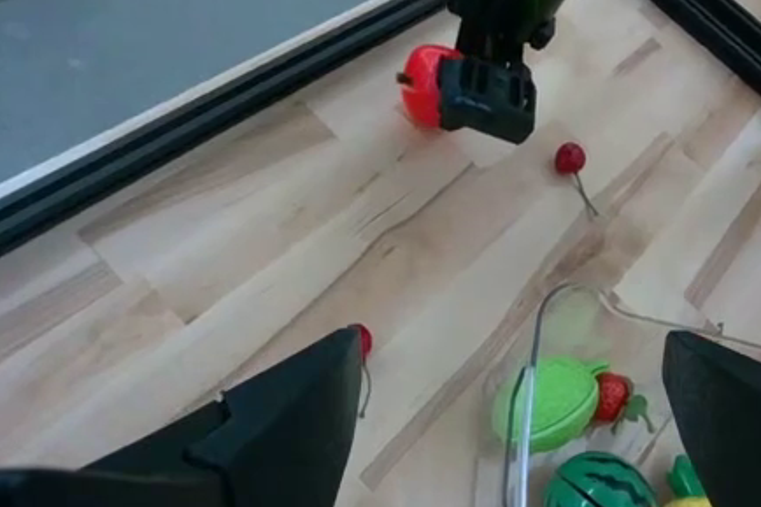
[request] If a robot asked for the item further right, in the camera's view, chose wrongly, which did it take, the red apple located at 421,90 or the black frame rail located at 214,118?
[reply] the black frame rail
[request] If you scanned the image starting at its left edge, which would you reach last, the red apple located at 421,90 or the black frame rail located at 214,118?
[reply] the red apple
